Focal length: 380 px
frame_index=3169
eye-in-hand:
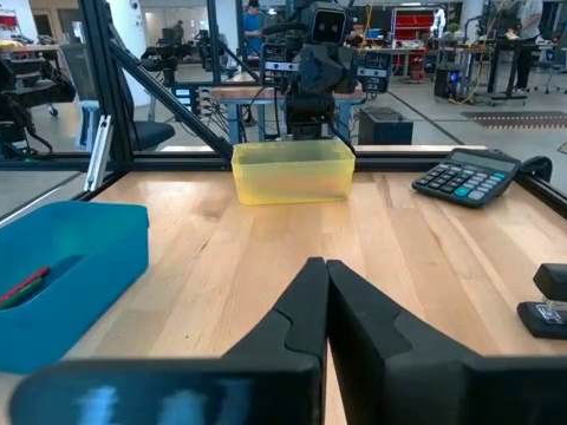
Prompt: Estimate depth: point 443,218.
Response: Approx. 0.543 m

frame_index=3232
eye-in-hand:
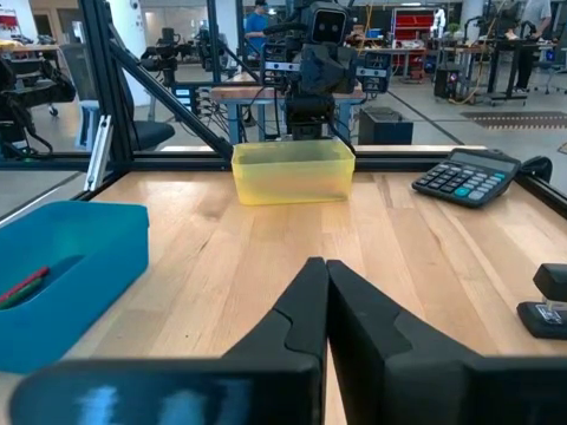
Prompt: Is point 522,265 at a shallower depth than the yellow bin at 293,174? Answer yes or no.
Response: Yes

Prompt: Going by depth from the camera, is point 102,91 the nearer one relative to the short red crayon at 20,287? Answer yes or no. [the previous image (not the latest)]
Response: No

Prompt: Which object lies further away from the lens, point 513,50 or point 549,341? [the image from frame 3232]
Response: Point 513,50

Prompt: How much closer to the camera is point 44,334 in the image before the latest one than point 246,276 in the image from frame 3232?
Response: 0.115 m

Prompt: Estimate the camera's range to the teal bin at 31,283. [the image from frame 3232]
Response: Approx. 0.394 m

